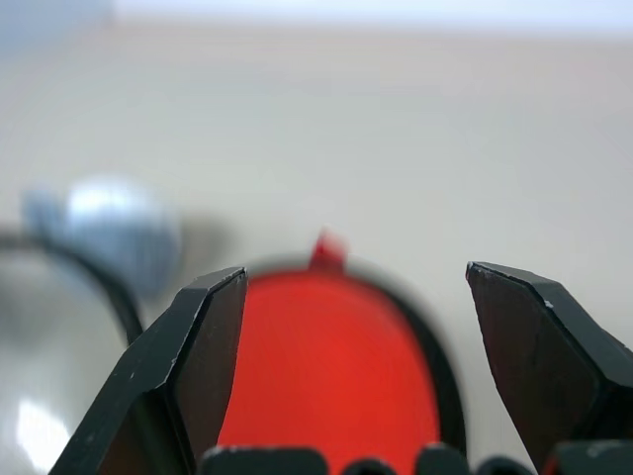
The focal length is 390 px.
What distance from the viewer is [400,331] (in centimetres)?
20.8

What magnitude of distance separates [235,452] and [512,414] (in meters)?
0.059

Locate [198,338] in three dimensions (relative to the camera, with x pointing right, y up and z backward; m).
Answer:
(-0.020, -0.018, -0.068)

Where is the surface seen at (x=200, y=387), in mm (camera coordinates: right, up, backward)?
(-19, -26, -68)

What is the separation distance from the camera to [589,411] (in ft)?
0.199

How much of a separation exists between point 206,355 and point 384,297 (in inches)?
6.47

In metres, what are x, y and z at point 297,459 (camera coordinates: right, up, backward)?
(-0.002, -0.030, -0.052)

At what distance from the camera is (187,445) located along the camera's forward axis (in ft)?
0.207

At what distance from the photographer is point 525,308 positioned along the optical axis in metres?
0.076

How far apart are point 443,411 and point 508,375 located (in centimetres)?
11.0

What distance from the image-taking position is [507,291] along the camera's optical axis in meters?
0.083

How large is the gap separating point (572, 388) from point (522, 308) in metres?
0.017

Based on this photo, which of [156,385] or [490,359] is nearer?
[156,385]

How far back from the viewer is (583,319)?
0.222 ft

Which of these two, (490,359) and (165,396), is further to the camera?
(490,359)

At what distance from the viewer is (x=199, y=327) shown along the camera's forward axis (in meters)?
0.069

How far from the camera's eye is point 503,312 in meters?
0.085

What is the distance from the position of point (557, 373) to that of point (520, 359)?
0.034 ft

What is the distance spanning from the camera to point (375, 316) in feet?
0.703

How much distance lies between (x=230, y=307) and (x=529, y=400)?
0.209ft
